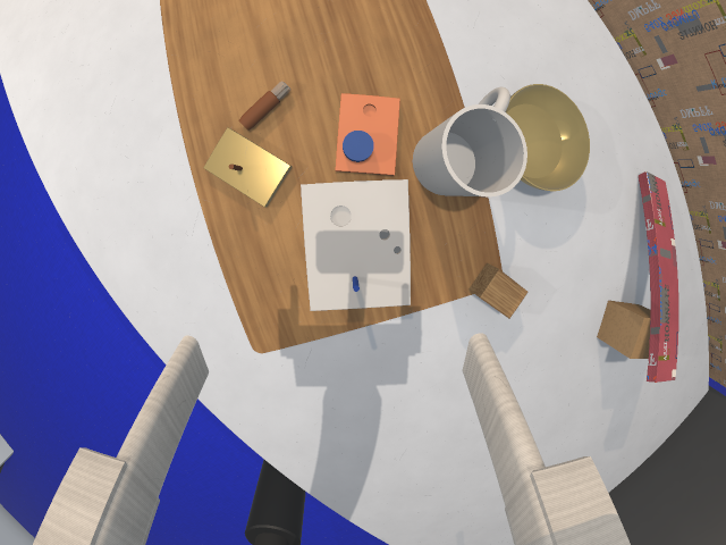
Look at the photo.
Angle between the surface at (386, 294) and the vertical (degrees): 90 deg
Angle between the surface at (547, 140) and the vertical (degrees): 90 deg
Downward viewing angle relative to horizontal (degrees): 77 deg
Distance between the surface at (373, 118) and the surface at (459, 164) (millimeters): 92 millimetres
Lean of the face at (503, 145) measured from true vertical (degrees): 0 deg
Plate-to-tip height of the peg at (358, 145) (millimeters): 13 millimetres
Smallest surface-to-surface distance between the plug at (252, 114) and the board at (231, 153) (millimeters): 7 millimetres
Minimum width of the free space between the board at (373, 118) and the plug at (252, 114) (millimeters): 47 millimetres
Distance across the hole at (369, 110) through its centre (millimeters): 12 millimetres
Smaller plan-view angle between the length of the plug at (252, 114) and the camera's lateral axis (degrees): 42 deg
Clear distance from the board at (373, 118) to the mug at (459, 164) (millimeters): 17 millimetres
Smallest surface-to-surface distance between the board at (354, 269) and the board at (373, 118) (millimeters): 4 millimetres
